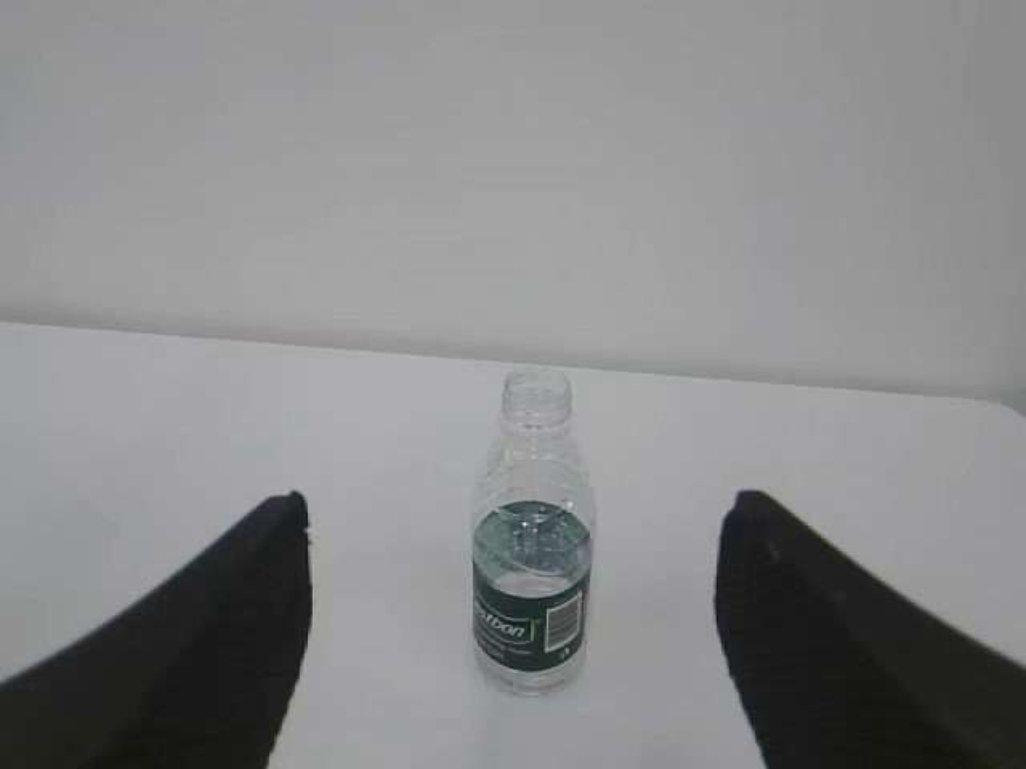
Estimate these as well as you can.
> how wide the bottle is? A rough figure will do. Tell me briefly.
It's about 53 mm across.
